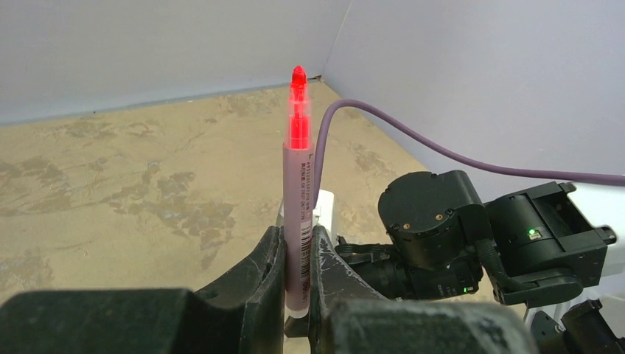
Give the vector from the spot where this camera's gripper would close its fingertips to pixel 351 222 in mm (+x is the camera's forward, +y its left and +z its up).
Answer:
(410, -69, -50)

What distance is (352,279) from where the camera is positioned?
3.42 inches

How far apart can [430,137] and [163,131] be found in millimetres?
599

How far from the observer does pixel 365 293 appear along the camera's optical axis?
0.249 ft

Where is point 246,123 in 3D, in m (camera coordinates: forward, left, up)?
(0.648, 0.144, 0.116)

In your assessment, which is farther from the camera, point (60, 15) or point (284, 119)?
point (284, 119)

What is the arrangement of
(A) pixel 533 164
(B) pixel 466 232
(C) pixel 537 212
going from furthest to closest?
(A) pixel 533 164 → (C) pixel 537 212 → (B) pixel 466 232

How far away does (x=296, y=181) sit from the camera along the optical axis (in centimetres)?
11.1

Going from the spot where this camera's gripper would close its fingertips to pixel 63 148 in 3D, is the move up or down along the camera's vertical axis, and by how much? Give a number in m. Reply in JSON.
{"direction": "up", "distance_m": 0.070}

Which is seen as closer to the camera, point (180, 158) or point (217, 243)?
point (217, 243)

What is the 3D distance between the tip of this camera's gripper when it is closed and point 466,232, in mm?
134

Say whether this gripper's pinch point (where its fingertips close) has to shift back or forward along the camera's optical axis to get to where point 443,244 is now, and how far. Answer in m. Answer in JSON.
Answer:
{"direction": "forward", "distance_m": 0.070}

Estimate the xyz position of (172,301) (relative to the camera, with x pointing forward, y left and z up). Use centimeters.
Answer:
(3.3, 1.5, -1.3)

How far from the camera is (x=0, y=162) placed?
0.406m

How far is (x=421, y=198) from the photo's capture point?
22.3 cm

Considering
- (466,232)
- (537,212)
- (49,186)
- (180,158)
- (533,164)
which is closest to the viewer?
(466,232)

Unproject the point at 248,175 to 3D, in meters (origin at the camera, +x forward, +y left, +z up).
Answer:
(0.548, 0.119, 0.009)

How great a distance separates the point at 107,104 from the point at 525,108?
0.796 metres

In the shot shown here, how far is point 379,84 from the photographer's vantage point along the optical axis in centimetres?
83.6

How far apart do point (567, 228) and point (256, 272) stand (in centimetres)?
25.1

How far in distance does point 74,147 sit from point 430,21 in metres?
0.729

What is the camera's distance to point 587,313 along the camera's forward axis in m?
0.406

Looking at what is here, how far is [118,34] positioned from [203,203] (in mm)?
301

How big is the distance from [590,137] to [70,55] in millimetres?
892

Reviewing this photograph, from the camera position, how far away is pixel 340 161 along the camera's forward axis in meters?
0.672

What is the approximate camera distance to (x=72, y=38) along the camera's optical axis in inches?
18.03
